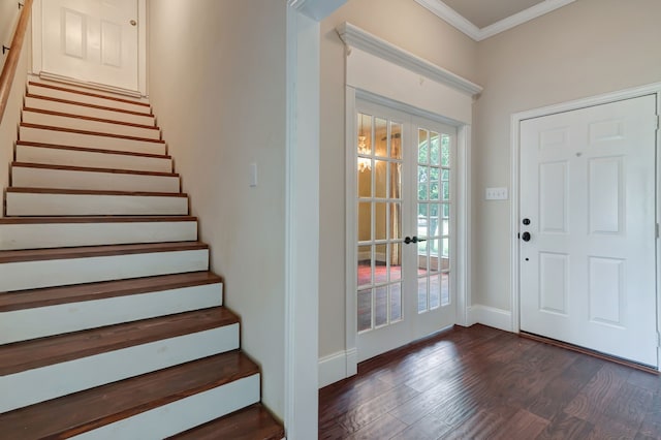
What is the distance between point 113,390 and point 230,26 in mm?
2044

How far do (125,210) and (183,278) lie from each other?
87cm

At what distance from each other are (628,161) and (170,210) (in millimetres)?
3596

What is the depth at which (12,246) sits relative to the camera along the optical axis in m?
1.86

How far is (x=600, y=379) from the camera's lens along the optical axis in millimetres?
2191

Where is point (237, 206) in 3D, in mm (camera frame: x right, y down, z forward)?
(-548, -82, 1853)

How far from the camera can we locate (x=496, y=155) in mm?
3170

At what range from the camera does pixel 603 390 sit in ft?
6.73

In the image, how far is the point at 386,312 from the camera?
2.57m

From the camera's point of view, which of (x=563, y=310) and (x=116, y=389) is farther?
(x=563, y=310)

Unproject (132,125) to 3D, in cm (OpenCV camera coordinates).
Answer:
(-208, -99, 333)

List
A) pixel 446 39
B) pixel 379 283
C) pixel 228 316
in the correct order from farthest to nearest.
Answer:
1. pixel 446 39
2. pixel 379 283
3. pixel 228 316

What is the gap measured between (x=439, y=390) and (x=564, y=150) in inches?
89.2

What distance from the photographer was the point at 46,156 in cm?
248

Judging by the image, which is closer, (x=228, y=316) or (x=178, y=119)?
(x=228, y=316)

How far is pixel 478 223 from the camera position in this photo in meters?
3.32

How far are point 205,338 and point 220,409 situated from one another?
1.19 feet

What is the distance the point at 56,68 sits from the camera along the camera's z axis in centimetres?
362

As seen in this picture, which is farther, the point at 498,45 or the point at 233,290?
the point at 498,45

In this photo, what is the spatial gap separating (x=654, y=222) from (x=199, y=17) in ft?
12.2

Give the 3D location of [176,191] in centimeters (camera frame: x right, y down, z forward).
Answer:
(-138, -25, 282)

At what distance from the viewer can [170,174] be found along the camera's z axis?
2.85m

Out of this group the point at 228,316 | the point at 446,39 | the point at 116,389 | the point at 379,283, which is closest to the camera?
the point at 116,389
